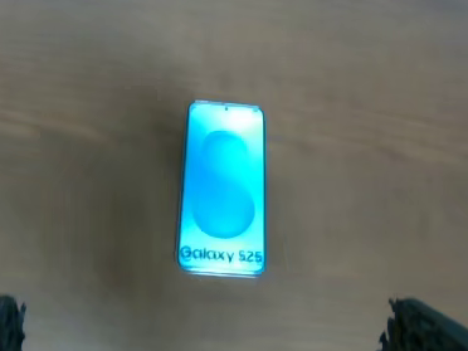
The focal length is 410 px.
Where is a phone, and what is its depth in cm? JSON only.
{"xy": [222, 206], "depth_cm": 32.9}
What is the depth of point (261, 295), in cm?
31.6
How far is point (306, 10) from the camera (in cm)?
43.3
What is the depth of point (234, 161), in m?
0.34
